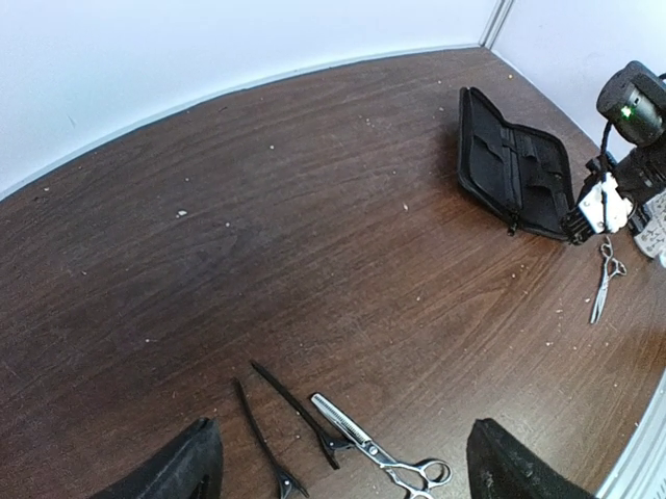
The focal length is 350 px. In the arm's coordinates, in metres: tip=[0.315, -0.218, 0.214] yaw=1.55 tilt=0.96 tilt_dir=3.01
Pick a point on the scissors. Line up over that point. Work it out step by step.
Scissors: at (329, 411)
Going straight down, the gripper lands at: (308, 442)
Error right in the image ~ 0.017 m
Error up in the image ~ 0.027 m
Image right, in the arm's axes = (cos(yaw), sin(yaw)) = (cos(1.55), sin(1.55)) = (0.021, 1.000)
Image up, in the arm's axes = (-sin(yaw), cos(yaw)) = (-1.000, 0.021)
Move = error right * image right + error up * image up = 0.017 * (0.021, 1.000) + 0.027 * (-1.000, 0.021) = (-0.027, 0.018) m
Goal = tip + move = (0.315, -0.218) + (-0.027, 0.018) = (0.288, -0.200) m
Distance to move = sqrt((-0.027)**2 + 0.018**2) = 0.032 m
Lined up to begin with (within 0.02 m)? 0.032 >= 0.02, so no
